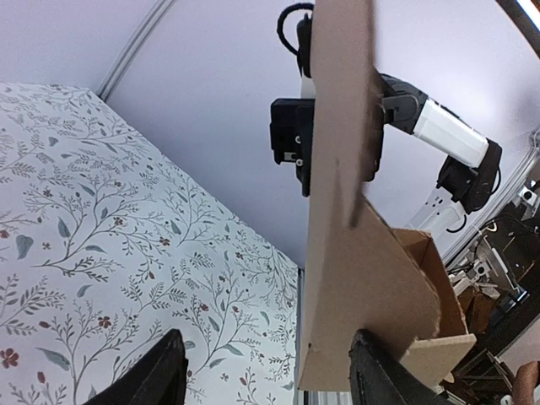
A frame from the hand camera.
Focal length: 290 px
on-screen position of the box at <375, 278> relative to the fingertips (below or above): Above.
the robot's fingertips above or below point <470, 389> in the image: Above.
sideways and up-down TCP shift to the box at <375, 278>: 3.2 centimeters right / 3.1 centimeters up.
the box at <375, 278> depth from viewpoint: 8.1 centimeters.
